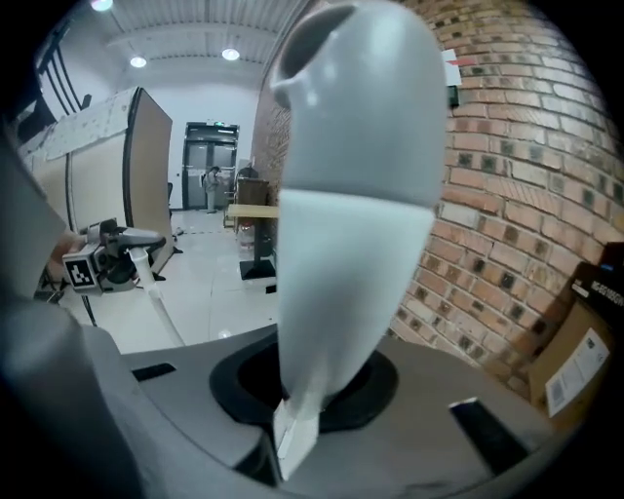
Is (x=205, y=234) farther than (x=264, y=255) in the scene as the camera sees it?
Yes

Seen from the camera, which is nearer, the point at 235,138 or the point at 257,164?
the point at 257,164

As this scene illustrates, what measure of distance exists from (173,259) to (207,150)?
4.746m

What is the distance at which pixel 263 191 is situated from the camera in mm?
1956

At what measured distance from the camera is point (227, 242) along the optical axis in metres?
2.351

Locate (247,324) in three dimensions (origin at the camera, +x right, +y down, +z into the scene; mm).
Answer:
(-445, 566, 985)

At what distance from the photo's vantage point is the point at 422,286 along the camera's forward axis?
442 millimetres

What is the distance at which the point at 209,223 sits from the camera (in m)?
3.230

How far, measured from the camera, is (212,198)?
14.102 ft

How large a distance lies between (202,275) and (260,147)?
309.7 cm

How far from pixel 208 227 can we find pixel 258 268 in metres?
2.208

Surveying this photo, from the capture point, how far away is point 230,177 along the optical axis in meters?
4.629

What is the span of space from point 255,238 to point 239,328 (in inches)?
37.74

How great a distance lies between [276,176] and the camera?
1.901 metres

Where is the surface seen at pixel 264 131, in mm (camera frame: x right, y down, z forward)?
(-920, -2557, 2655)

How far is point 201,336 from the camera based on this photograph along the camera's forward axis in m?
0.782

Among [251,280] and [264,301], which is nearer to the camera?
[264,301]

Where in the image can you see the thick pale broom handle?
(351,195)
